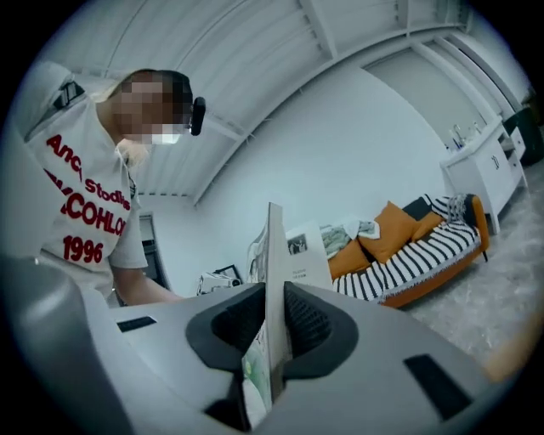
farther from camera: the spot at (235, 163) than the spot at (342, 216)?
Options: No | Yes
Yes
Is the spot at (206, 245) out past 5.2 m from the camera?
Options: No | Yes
No
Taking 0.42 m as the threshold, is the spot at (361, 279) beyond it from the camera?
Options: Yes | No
Yes
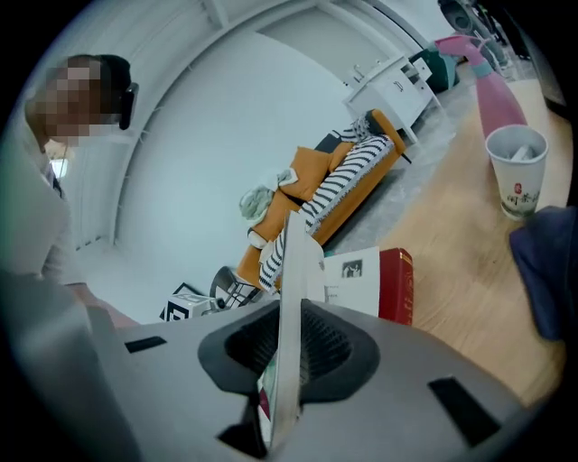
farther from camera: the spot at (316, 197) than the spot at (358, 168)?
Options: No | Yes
Yes
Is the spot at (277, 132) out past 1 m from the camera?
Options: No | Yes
Yes
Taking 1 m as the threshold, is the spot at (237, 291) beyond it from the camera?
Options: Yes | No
Yes
